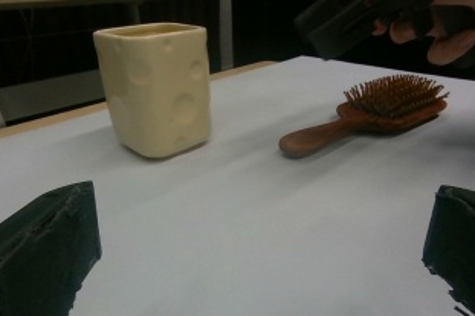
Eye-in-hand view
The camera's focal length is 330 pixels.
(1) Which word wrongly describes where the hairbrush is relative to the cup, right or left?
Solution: left
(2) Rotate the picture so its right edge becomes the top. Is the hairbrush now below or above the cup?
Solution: above
